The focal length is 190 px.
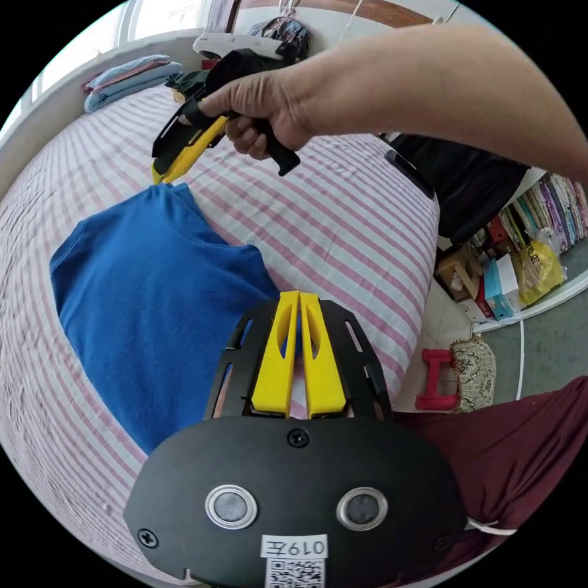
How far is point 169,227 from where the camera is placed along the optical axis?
0.717ft

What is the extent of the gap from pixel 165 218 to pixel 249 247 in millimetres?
144

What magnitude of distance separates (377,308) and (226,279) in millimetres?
217

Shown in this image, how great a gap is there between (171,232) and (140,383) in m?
0.20

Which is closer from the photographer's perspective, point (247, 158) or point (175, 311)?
point (175, 311)

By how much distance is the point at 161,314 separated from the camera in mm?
189

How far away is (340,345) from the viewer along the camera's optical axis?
3.33 inches

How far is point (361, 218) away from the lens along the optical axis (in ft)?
1.08

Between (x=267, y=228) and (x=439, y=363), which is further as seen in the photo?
(x=439, y=363)

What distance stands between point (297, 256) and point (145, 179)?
354mm

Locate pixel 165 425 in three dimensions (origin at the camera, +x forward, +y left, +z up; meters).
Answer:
(0.153, 0.151, -0.154)

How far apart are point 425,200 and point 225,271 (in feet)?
1.98

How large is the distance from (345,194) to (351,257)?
154 millimetres

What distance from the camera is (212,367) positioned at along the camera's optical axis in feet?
0.62

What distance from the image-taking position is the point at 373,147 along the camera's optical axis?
0.46 m

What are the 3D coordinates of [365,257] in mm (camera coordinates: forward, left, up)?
(297, -120, 61)

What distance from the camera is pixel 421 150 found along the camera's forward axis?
74.3 cm

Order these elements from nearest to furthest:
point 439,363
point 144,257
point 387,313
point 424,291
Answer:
point 144,257
point 387,313
point 424,291
point 439,363

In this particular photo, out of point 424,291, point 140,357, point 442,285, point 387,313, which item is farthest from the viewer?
point 442,285

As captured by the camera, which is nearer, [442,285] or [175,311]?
[175,311]

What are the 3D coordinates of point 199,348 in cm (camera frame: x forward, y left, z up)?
(19.2, 10.8, -6.2)

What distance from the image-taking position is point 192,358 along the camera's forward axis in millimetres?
187

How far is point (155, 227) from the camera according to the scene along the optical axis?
21.4 centimetres
